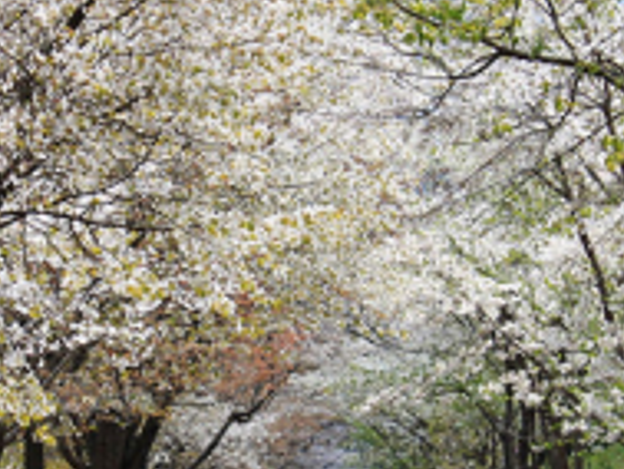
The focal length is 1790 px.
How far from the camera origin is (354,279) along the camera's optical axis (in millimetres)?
22162

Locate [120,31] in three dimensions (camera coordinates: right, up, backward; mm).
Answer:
(-1411, 1495, -13261)

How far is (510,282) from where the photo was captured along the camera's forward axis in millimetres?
23772

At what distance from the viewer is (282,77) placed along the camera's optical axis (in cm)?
1468

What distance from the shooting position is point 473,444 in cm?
3821

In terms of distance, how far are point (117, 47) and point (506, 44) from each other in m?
2.86

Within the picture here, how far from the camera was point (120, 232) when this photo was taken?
1239cm

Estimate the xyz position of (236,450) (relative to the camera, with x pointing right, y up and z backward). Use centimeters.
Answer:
(-185, -527, -4357)

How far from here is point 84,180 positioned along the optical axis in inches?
487

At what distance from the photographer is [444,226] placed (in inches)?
953

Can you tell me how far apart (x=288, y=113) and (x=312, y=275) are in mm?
3009

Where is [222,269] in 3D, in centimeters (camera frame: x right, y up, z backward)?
(-62, -24, -1250)

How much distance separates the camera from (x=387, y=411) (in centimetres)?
3895

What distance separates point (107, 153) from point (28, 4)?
4.88ft

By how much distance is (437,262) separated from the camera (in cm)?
2350

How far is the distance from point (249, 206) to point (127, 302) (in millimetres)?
1569

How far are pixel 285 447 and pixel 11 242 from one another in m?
39.4
